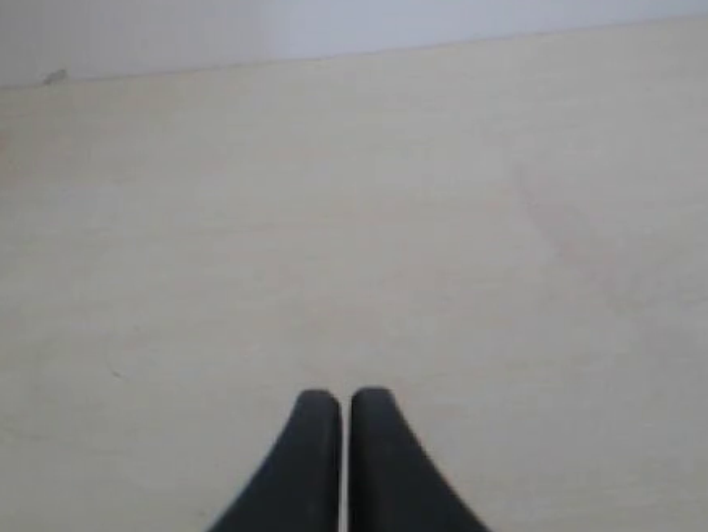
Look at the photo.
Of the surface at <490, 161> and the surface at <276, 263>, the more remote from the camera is the surface at <490, 161>.
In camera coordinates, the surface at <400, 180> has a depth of 50.3 centimeters.
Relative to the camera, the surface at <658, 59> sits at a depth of 61.3 centimeters.
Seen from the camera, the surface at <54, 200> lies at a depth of 51.9 centimeters.
